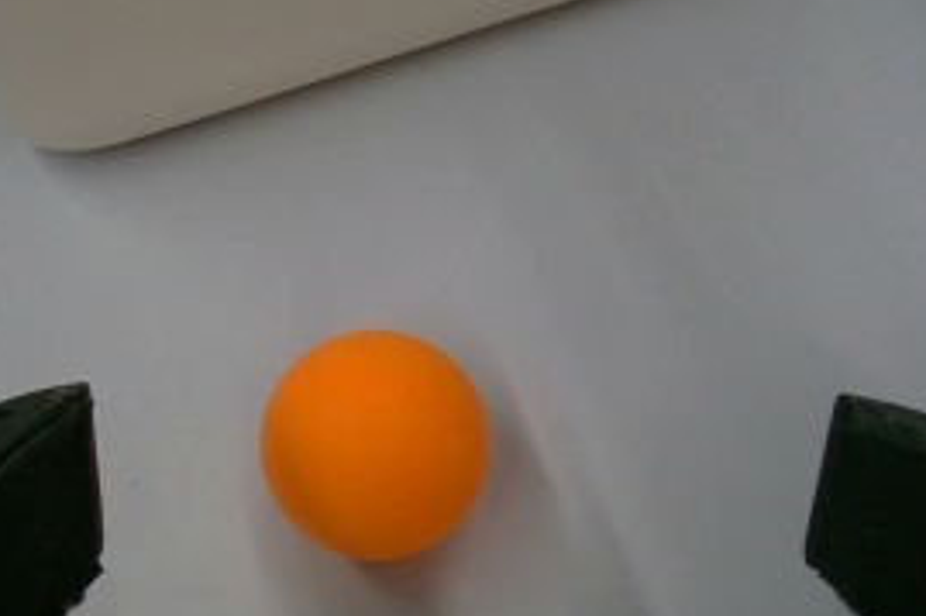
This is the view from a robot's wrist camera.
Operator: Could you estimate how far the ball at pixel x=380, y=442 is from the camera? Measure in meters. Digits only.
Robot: 0.118
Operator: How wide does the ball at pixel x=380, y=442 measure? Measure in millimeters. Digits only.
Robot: 38
